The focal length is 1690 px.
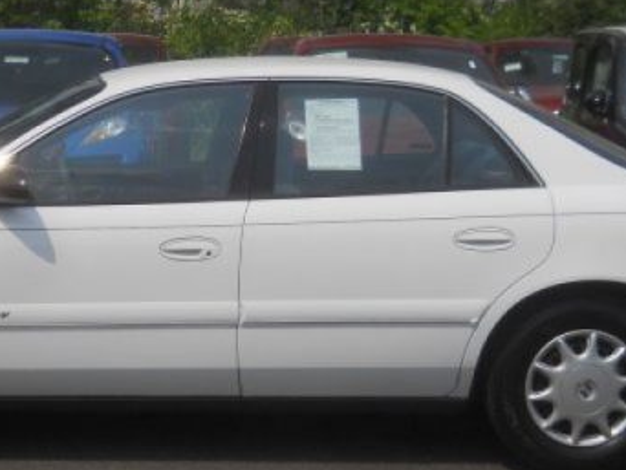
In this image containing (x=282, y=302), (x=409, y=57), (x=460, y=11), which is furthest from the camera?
(x=460, y=11)

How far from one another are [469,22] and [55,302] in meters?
22.8

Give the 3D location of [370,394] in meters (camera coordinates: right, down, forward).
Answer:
(0.22, 0.60, 6.42)

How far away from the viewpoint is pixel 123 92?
641cm

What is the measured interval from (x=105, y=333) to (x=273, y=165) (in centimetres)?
90

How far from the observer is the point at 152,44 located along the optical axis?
21.4 metres

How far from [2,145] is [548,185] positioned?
207 centimetres

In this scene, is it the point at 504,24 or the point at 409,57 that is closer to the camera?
the point at 409,57

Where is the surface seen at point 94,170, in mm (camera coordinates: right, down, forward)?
(-828, -243, 6350)

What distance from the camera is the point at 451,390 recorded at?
6.45 meters

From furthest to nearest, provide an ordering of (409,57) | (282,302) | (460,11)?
(460,11) > (409,57) > (282,302)

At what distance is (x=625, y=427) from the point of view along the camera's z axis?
21.1 ft

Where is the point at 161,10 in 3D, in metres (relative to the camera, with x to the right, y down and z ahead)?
(-2.40, -3.58, 26.79)

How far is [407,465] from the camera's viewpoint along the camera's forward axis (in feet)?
21.8

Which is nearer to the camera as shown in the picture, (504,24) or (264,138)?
(264,138)

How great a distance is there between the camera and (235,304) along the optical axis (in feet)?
20.4

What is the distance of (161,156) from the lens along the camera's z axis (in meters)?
6.40

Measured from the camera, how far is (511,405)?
251 inches

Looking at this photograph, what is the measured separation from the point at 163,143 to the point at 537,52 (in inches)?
585

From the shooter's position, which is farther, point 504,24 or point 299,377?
point 504,24

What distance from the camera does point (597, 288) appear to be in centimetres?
641

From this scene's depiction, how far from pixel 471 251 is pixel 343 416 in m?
1.32

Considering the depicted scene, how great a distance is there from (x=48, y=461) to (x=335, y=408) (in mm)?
1147
